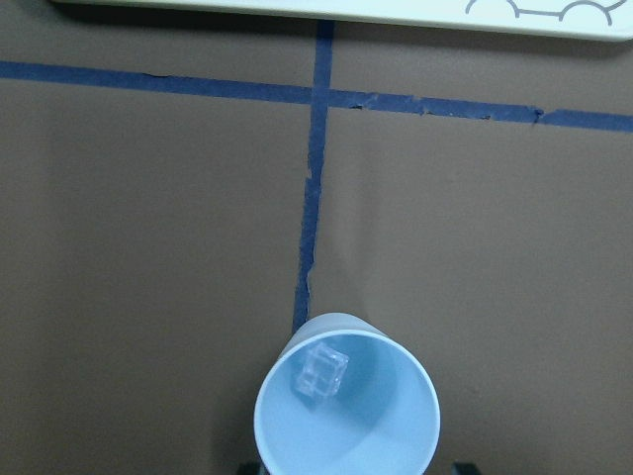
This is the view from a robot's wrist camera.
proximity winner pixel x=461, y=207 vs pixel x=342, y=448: Pixel x=342, y=448.
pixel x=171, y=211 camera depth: 10.4 inches.
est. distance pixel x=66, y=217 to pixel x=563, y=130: 11.4 inches.
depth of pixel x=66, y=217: 10.3 inches.
